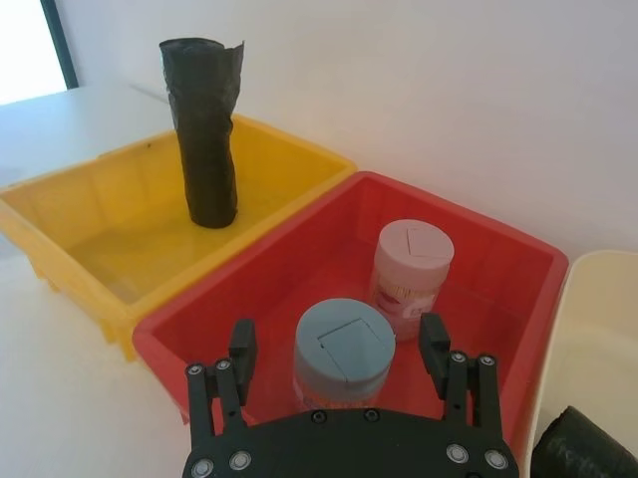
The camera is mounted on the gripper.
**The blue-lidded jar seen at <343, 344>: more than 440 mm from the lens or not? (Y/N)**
N

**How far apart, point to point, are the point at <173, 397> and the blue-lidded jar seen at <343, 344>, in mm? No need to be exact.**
The estimated distance from the blue-lidded jar seen at <343, 344> to the point at <173, 397> is 83 mm.

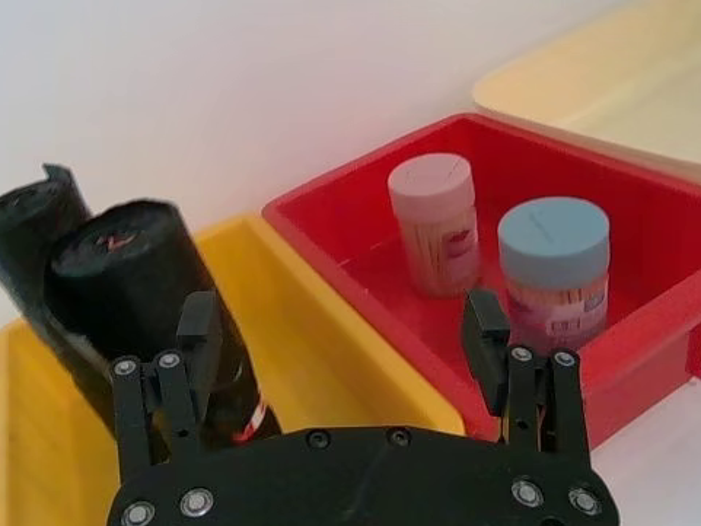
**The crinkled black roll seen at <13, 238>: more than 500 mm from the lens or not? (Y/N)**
N

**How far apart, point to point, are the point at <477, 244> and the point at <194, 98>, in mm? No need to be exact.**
The estimated distance from the point at <194, 98> to the point at <477, 244> is 222 mm.

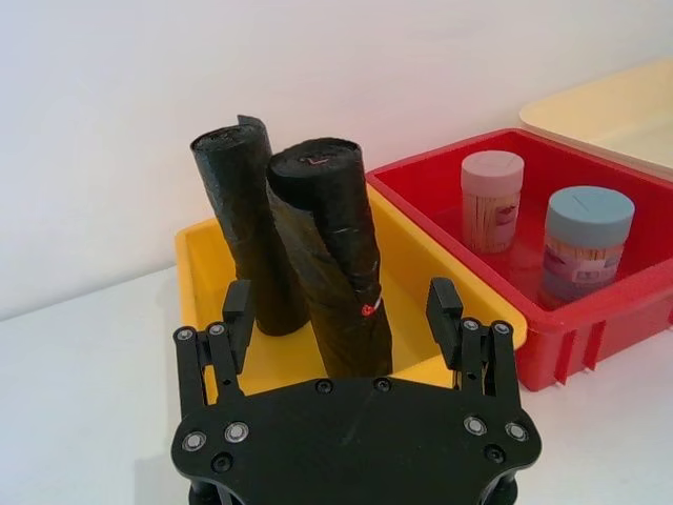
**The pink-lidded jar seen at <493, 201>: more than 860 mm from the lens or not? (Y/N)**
N

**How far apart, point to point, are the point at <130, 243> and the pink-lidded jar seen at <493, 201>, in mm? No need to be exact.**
The estimated distance from the pink-lidded jar seen at <493, 201> to the point at <130, 243> is 358 mm.

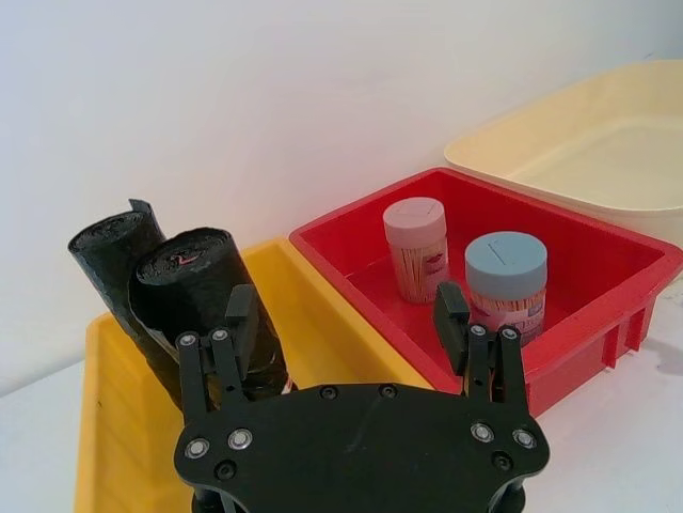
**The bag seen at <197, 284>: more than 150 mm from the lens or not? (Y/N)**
Y

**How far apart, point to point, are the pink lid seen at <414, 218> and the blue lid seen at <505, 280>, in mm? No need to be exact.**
The estimated distance from the blue lid seen at <505, 280> to the pink lid seen at <414, 218> is 111 mm.

